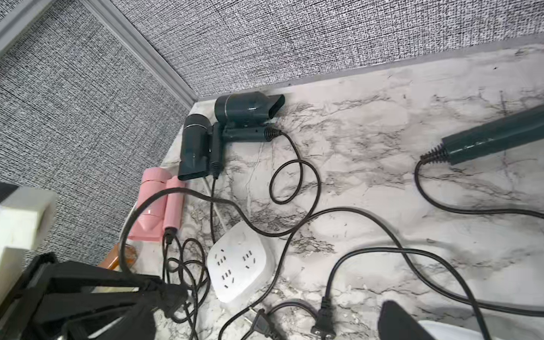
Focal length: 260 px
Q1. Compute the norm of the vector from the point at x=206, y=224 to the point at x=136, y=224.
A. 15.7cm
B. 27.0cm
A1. A

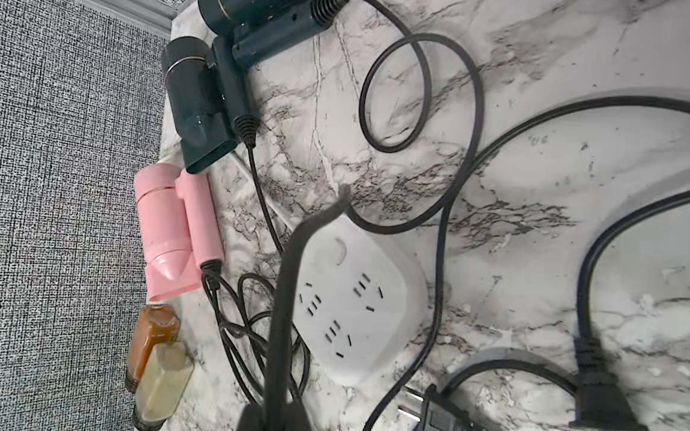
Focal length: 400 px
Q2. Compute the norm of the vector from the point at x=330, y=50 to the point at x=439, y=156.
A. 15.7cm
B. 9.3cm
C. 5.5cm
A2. A

